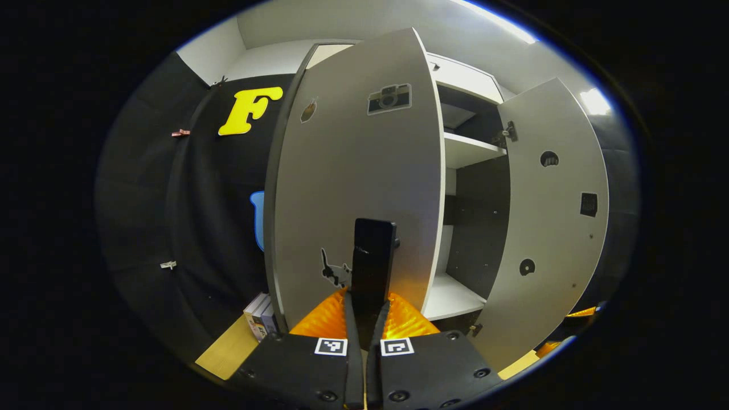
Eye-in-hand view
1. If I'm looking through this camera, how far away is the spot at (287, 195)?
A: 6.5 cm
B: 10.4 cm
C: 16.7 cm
C
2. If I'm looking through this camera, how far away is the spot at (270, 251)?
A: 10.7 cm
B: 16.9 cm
B
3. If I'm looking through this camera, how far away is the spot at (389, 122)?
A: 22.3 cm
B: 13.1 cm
B
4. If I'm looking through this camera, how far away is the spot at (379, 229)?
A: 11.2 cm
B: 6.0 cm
A
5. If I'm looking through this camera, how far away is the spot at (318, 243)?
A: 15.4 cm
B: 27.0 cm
A
